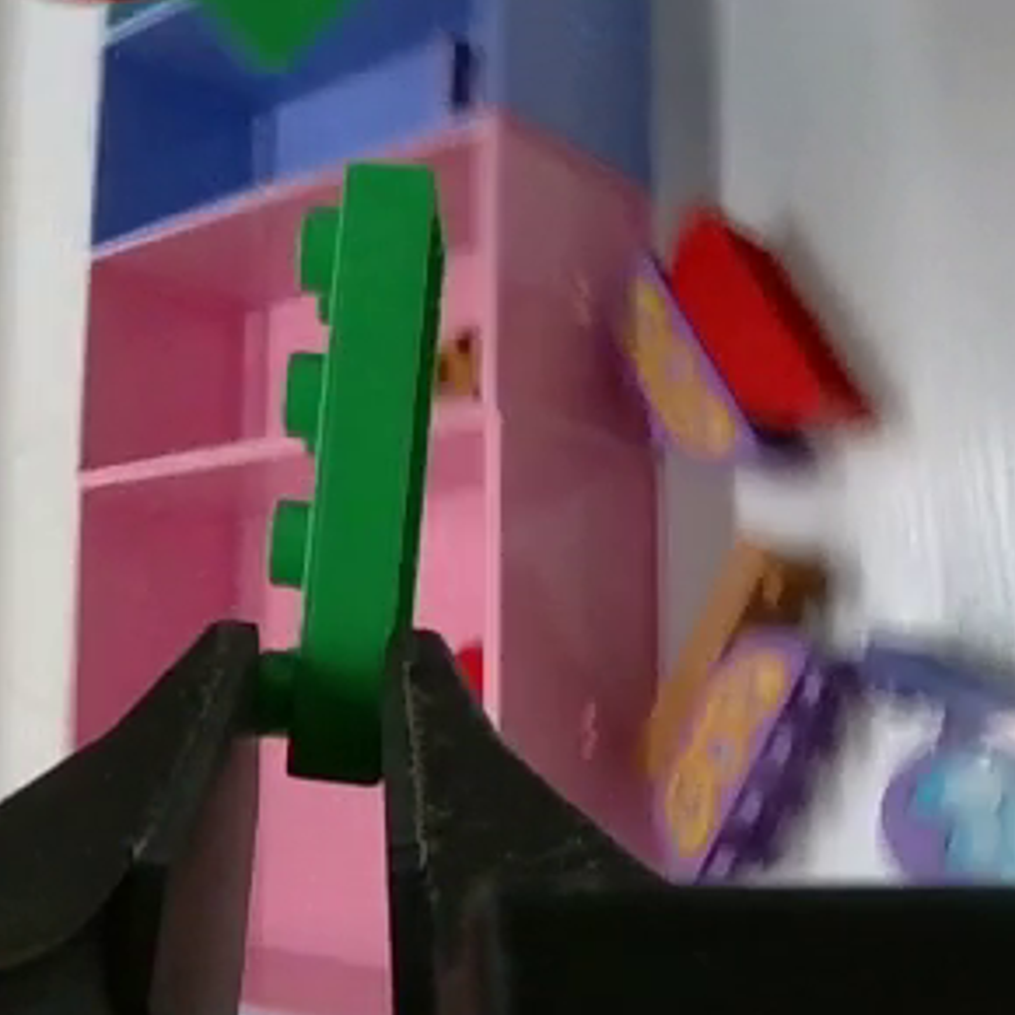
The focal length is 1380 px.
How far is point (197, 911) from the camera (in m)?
0.09
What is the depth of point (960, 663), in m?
0.31
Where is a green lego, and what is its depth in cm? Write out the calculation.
Pixel: (372, 250)
Edges: (321, 777), (380, 167)
Apparent size = √((380 - 321)² + (777 - 167)²) = 613 px
Physical size ≈ 6.3 cm
Distance from the camera = focal length · physical size / apparent size = 1380 · 6.3 / 613 = 14.2 cm
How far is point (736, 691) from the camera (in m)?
0.32
